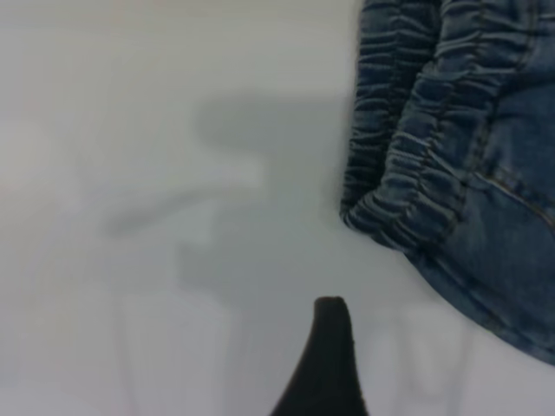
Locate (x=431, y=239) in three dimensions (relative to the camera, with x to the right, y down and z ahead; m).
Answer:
(0.065, 0.011, 0.233)

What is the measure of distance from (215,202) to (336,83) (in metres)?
0.079

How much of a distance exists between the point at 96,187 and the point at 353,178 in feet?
0.391

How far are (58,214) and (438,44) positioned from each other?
18.5cm

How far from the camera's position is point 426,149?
0.737 ft

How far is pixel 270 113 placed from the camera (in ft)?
0.816

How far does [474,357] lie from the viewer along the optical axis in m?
0.255

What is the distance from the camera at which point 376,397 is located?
0.255 meters

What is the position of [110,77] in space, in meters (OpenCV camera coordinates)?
(-0.080, -0.063, 0.247)

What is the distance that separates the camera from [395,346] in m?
0.254

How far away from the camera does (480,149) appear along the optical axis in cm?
22.6

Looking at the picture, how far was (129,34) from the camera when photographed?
0.806 feet

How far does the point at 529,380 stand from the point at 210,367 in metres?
0.152

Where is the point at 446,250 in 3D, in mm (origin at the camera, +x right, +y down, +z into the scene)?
(72, 16, 236)

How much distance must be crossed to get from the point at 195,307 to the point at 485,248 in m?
0.135

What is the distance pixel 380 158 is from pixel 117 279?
0.440 feet

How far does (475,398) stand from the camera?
25.6cm

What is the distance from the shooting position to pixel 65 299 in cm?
25.1

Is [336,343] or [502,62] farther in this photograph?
[502,62]
